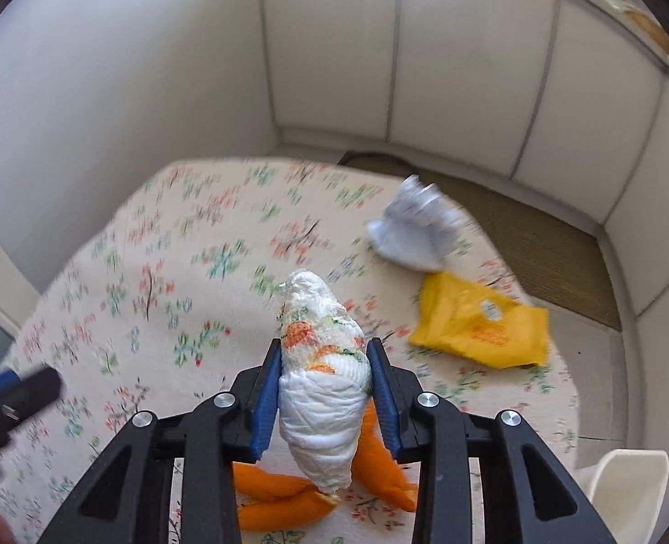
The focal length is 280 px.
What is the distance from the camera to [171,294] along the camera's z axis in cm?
22.0

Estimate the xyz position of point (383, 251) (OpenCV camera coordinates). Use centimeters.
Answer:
(4.1, -1.7, 23.6)

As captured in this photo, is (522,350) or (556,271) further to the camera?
(556,271)

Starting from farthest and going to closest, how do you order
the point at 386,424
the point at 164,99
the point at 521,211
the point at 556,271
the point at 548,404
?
1. the point at 521,211
2. the point at 556,271
3. the point at 164,99
4. the point at 548,404
5. the point at 386,424

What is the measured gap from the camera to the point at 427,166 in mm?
814

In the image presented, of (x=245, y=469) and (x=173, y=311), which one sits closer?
(x=245, y=469)

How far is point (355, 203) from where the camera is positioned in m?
0.29

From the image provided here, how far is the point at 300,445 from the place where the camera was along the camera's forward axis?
87mm

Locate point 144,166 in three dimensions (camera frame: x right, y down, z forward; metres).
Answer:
(-0.404, -0.229, 0.469)

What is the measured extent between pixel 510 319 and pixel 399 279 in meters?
0.10

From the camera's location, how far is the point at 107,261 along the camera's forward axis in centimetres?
24.9

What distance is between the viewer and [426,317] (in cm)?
20.3

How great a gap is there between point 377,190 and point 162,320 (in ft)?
0.84

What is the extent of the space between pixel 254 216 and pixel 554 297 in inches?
27.00

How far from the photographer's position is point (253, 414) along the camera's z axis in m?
0.07

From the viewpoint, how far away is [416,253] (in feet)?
0.75

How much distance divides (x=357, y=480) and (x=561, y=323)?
628 mm

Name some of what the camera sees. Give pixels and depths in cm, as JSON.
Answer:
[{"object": "orange peel", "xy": [282, 501], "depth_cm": 11.8}, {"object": "wadded napkin", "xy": [323, 378], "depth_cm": 9.4}, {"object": "flowered cloth", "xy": [150, 297], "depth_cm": 21.9}, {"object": "yellow packet", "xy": [478, 326], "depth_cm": 19.6}, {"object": "crumpled paper", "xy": [412, 226], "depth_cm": 22.4}]
